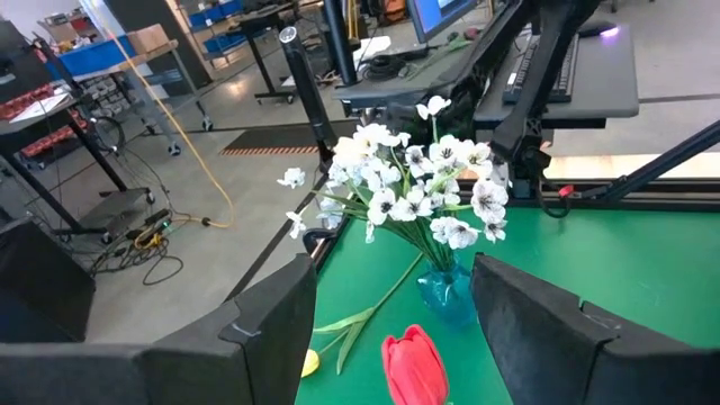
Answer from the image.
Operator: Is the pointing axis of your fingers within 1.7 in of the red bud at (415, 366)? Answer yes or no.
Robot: No.
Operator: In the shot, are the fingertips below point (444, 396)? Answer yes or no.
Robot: No.
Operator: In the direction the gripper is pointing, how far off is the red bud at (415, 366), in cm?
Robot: 5.2 cm.
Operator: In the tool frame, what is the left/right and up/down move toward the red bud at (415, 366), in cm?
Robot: 1.7 cm right, 8.6 cm down.
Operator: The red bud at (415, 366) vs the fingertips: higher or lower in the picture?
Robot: Lower.
